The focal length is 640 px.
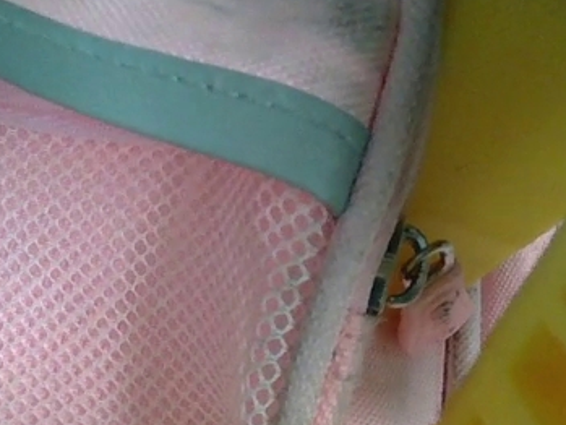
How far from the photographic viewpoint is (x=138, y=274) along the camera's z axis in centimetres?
10.7

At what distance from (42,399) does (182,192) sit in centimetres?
4.2

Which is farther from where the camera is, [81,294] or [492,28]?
[81,294]

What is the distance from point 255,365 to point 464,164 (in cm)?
4.4

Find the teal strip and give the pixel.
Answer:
(90,67)

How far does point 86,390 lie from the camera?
4.12 inches

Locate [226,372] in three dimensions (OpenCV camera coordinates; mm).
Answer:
(-9, 26, 102)

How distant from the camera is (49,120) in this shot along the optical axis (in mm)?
105

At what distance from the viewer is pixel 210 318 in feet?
0.34

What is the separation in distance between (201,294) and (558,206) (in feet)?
0.20

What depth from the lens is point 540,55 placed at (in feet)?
0.28

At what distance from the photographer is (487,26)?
81 millimetres

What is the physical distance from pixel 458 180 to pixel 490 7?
0.091 ft

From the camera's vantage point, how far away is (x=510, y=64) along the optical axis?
0.09 m

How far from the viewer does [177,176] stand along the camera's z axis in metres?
0.11

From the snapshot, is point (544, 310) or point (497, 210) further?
point (497, 210)

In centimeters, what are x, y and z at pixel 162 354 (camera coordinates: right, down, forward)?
(-2.0, 2.4, 10.6)

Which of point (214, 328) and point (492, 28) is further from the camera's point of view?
point (214, 328)

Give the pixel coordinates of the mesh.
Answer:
(7, 343)
